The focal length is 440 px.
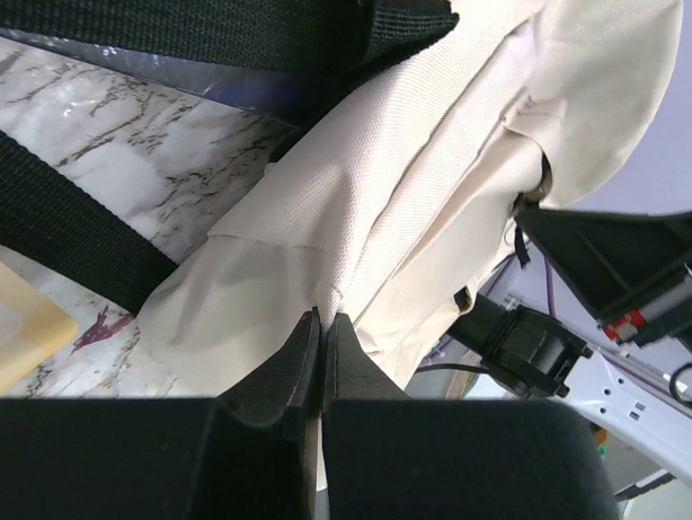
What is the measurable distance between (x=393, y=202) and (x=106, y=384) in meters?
0.137

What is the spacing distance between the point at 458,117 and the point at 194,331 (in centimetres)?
13.1

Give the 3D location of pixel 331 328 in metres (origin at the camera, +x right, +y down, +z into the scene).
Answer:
(-0.004, 0.020, 0.126)

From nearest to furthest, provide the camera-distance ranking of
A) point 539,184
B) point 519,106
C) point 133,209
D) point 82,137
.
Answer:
point 82,137
point 133,209
point 519,106
point 539,184

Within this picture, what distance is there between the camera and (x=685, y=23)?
0.474 meters

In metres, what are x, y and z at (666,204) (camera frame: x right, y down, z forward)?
(0.435, -0.075, 0.591)

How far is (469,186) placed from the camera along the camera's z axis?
0.680ft

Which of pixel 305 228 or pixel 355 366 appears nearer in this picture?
pixel 355 366

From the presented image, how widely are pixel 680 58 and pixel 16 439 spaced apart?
0.659 meters

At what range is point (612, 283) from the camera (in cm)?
24.4

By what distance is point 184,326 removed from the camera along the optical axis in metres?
0.164

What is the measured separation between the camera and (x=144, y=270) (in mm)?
164

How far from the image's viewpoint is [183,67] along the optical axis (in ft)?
0.382

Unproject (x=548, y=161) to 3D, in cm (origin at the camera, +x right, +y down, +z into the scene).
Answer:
(11.4, -5.5, 24.8)

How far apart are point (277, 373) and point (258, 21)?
3.81 inches

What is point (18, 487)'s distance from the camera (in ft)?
0.096

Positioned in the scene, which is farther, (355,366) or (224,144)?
(224,144)

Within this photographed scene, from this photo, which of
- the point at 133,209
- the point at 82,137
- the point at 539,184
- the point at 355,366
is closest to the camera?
the point at 355,366

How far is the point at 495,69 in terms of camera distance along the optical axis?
19.2 centimetres

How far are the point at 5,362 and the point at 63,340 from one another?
0.015m

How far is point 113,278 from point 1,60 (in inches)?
2.92

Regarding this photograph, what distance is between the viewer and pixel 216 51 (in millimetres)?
119

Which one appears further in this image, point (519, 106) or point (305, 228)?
point (519, 106)
